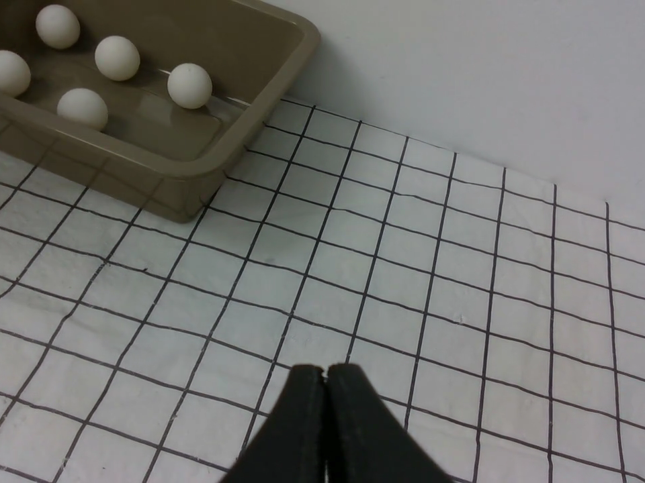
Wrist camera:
Prompt: Estimate the true distance between the surface at (333, 261) and the surface at (635, 21).
1: 1037mm
2: 673mm
3: 284mm
4: 437mm
Response: 3

Prompt: What's the range from the camera to the surface at (203, 70)?
1: 550mm
2: 1599mm
3: 937mm
Response: 1

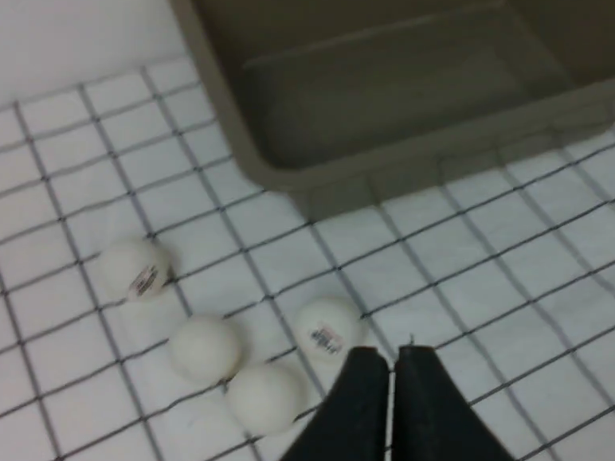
Prompt: Estimate the true distance between the surface at (492, 324) and the surface at (229, 252).
1: 182mm
2: 86mm
3: 809mm
4: 384mm
Response: 1

Prompt: What's the range from the camera to the surface at (492, 324)?
1: 992mm
2: 457mm
Response: 2

